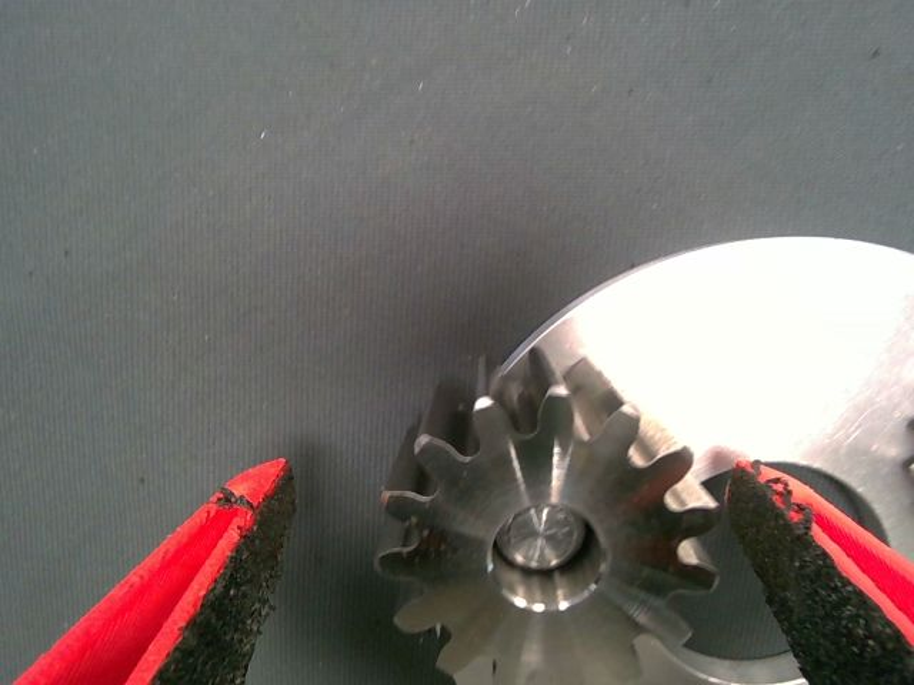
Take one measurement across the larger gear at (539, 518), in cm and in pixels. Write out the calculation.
Physical size ≈ 4.4 cm
Edge pixels: (396, 518), (713, 518)
Apparent size = 713 − 396 = 317 px
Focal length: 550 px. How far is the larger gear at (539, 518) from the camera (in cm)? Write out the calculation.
Depth = focal length × physical size ÷ apparent size = 550 × 4.4 ÷ 317 = 7.6 cm
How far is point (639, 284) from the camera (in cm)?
10.1
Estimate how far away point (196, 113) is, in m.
0.11
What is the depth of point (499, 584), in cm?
8.0
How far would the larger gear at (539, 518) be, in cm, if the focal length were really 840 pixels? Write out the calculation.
Depth = focal length × physical size ÷ apparent size = 840 × 4.4 ÷ 317 = 11.7 cm
